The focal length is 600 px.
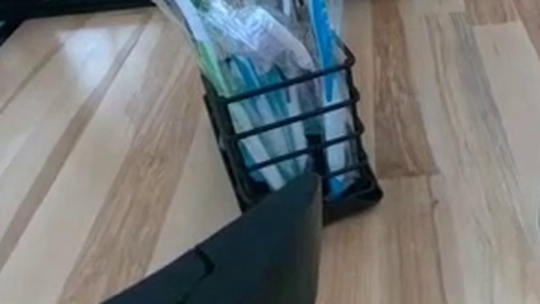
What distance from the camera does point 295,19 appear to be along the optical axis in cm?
30.4

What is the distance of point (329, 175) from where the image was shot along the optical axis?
0.339 meters

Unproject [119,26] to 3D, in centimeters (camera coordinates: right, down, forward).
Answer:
(-14.6, -12.5, 62.0)

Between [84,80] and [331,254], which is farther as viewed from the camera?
[84,80]

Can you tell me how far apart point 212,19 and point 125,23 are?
0.392 meters

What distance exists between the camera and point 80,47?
1.963 feet

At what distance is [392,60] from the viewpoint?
0.479 meters

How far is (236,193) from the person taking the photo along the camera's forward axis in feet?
1.220

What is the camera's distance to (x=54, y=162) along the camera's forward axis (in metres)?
0.461

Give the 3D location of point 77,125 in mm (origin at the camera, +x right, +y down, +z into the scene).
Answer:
(-145, -22, 495)

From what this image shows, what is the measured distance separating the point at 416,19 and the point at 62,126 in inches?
12.03

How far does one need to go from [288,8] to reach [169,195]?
0.536ft

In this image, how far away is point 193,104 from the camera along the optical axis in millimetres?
484

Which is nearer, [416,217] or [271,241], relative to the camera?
[271,241]

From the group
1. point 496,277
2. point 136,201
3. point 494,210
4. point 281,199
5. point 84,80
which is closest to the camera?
point 281,199

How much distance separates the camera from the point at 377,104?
0.437m

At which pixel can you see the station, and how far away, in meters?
(429, 262), 0.321 meters

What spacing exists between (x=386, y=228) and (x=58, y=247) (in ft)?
0.647
